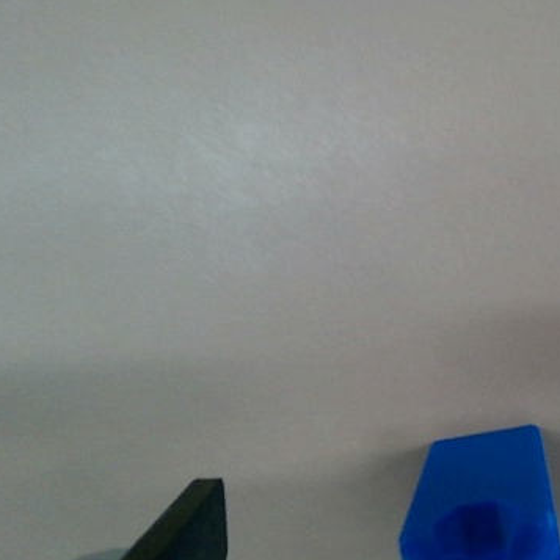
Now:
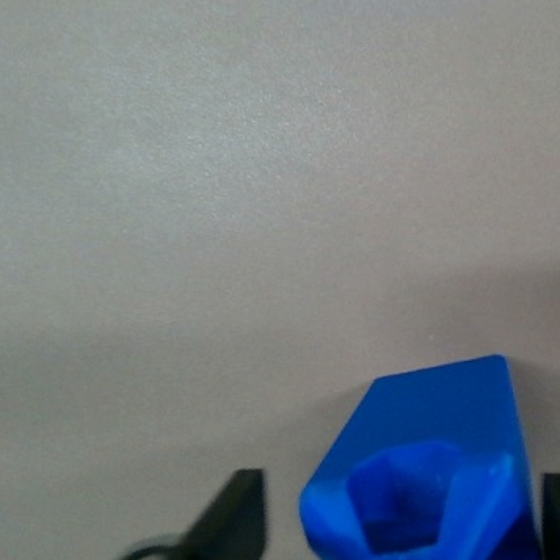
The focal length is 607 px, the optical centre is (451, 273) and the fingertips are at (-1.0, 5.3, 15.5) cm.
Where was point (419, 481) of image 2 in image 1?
[483, 529]
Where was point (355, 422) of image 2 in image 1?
[427, 478]
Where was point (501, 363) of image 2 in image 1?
[535, 432]
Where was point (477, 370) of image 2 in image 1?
[518, 438]
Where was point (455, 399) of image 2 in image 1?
[504, 463]
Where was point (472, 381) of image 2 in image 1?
[515, 447]
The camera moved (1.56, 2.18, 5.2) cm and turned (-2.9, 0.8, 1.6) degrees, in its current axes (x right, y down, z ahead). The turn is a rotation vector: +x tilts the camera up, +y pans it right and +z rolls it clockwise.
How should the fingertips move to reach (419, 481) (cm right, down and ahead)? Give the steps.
Match in image 1: (483, 529)
Lens distortion: small
Without the rotation = (483, 529) rotated by (2.9, -0.8, -1.6) degrees = (481, 493)
Shift in x = 481 - 419 = 62 px
Pixels from centre = 481 - 451 = 30 px
Depth = (focal length * move right - pixels from centre * move ahead) / shift = (607 * 1.56 - 30 * 5.2) / 62 = (946.92 - 156) / 62 = 790.92 / 62 = 12.8 cm
Right of the camera = (x - centre x) * depth / focal length = (419 - 451) * 12.8 / 607 = -0.7 cm
Down from the camera = (y - centre y) * depth / focal length = (481 - 273) * 12.8 / 607 = 4.4 cm
Offset = (right, down, depth) - fingertips = (-0.7, 4.4, 12.8) - (-1.0, 5.3, 15.5) = (0.3, -0.9, -2.7) cm
Is that point where the fingertips would close? maybe
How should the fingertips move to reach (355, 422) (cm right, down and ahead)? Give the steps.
Match in image 1: (427, 478)
Lens distortion: small
Without the rotation = (427, 478) rotated by (2.9, -0.8, -1.6) degrees = (424, 445)
Shift in x = 424 - 355 = 69 px
Pixels from centre = 424 - 451 = -27 px
Depth = (focal length * move right - pixels from centre * move ahead) / shift = (607 * 1.56 - (-27) * 5.2) / 69 = (946.92 - (-140.4)) / 69 = 1087.32 / 69 = 15.8 cm
Right of the camera = (x - centre x) * depth / focal length = (355 - 451) * 15.8 / 607 = -2.5 cm
Down from the camera = (y - centre y) * depth / focal length = (422 - 273) * 15.8 / 607 = 3.9 cm
Offset = (right, down, depth) - fingertips = (-2.5, 3.9, 15.8) - (-1.0, 5.3, 15.5) = (-1.5, -1.4, 0.3) cm
Is that point where the fingertips would close? maybe
